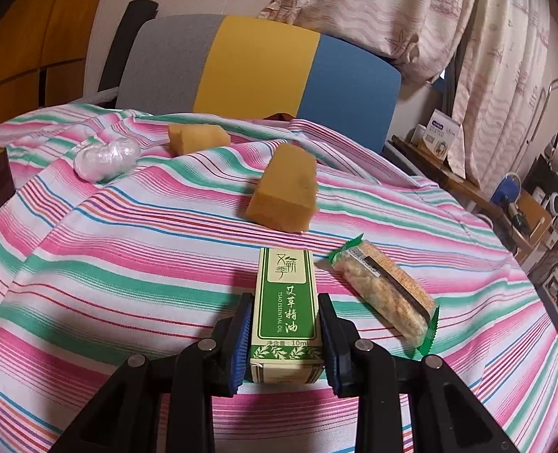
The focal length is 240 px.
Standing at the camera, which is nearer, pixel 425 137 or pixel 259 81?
pixel 259 81

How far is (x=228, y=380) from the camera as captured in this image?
0.207ft

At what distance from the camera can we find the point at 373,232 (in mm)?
254

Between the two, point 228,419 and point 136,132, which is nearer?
point 228,419

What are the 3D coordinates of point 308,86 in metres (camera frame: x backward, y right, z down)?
(-0.740, 0.104, -0.506)

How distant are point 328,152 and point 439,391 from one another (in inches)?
14.56

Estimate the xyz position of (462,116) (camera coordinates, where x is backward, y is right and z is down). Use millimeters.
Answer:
(-830, 918, -572)

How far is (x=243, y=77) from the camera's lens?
715 mm

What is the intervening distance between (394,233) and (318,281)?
0.15 metres

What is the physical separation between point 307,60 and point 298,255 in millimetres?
849

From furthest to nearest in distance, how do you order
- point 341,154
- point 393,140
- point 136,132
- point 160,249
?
1. point 393,140
2. point 341,154
3. point 136,132
4. point 160,249

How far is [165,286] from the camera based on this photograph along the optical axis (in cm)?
12.9

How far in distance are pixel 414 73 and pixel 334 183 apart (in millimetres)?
906

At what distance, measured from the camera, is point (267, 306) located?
0.10 meters

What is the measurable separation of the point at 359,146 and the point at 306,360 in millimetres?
428

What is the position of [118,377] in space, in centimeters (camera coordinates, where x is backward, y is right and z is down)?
(-5.1, -5.2, 4.8)

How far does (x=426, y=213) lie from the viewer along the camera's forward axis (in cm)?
36.1

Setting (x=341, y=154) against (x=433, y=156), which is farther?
(x=433, y=156)

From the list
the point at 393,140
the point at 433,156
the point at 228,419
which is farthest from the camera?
the point at 393,140

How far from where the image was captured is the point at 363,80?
74.1 cm

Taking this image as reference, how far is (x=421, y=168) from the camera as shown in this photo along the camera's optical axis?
0.86m

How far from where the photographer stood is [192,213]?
0.19m

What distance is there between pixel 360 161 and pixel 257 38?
646 mm
